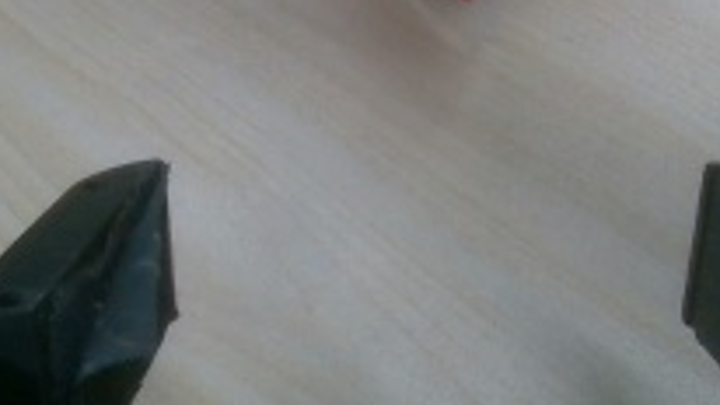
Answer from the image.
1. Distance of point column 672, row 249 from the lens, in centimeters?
13.4 centimeters
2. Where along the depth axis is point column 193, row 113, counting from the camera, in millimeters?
154 millimeters
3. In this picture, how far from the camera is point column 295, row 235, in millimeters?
139 millimeters
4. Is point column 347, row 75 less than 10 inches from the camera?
yes
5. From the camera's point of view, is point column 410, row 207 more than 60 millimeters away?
yes
